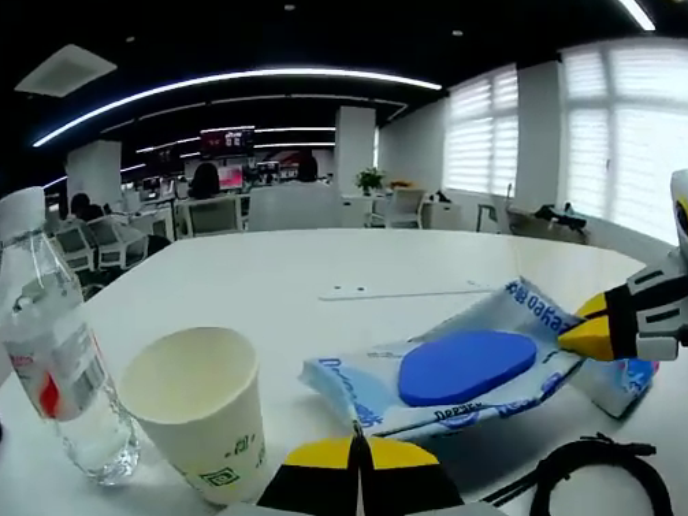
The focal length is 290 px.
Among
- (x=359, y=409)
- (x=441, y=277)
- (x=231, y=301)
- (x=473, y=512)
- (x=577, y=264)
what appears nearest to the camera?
(x=473, y=512)

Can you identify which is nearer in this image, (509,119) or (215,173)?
(215,173)

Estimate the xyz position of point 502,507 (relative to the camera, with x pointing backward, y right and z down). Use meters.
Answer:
(-0.098, 0.088, 0.136)

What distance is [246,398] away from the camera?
0.336 ft

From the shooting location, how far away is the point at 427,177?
16.730 ft

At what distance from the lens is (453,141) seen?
13.985 ft

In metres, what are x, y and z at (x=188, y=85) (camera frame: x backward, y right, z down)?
(-3.549, -2.506, -2.853)

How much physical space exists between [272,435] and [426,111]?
6075mm

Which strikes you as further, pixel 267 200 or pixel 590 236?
pixel 590 236

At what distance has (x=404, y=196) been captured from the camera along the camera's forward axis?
10.208 feet

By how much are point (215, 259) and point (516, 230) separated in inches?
107.06

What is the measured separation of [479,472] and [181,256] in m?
0.755

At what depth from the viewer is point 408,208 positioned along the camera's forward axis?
3178mm

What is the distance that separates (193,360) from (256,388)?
0.052 m

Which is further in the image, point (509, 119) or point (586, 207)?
point (509, 119)

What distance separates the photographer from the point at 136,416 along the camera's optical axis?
0.076 m

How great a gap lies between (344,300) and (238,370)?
267mm

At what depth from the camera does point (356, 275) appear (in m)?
0.498

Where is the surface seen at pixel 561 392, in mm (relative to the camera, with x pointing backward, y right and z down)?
(-188, 199, 115)

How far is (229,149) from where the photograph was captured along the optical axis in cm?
311.4

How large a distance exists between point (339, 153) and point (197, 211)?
4531mm

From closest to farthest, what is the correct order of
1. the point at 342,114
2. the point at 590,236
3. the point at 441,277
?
the point at 441,277 < the point at 590,236 < the point at 342,114

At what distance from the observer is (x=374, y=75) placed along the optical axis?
12.695 feet
